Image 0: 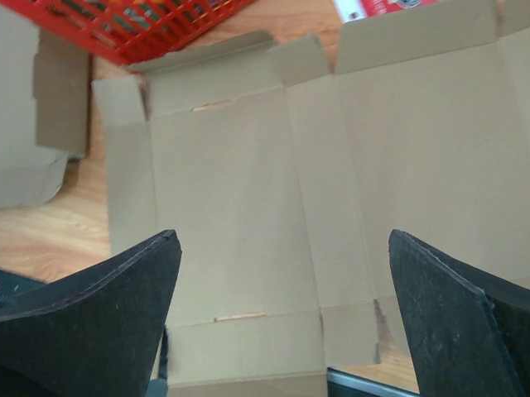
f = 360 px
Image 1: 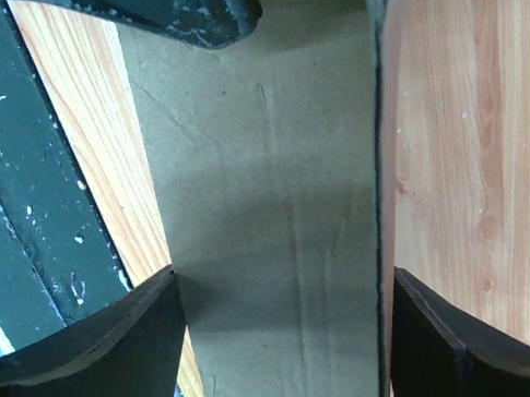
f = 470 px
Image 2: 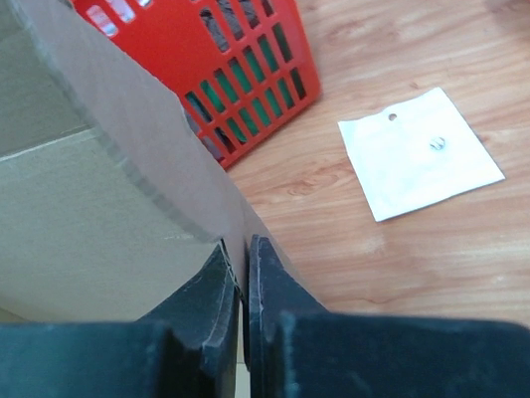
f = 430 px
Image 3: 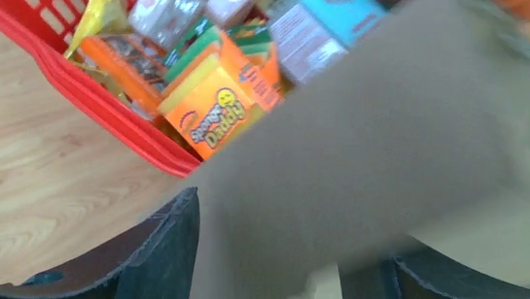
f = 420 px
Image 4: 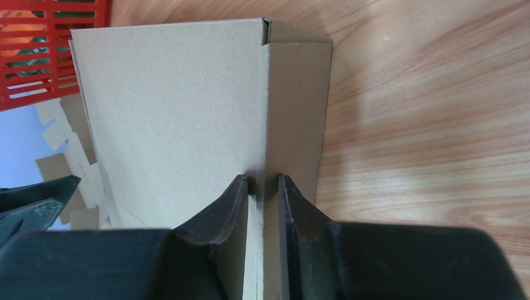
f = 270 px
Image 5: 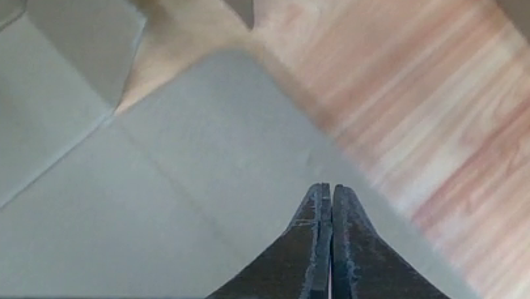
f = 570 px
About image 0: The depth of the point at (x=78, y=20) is 34.8 centimeters.
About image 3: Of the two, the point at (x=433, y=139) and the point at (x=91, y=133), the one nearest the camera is the point at (x=433, y=139).
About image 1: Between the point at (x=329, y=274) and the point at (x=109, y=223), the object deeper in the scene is the point at (x=109, y=223).
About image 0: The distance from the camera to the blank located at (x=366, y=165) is 38.6 centimeters.
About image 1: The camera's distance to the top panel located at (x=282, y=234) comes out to 12.1 centimeters.
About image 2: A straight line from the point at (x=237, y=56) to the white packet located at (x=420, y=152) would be 16.7 centimeters long.
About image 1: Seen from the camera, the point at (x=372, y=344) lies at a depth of 12.9 centimeters.
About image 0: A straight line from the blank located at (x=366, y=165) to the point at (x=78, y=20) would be 32.3 centimeters long.
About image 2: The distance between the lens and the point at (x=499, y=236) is 29.5 centimeters.
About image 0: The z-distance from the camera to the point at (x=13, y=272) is 48.4 centimeters.
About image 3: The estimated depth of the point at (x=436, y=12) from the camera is 10.1 centimeters.
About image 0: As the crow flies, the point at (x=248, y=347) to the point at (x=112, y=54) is 36.5 centimeters.
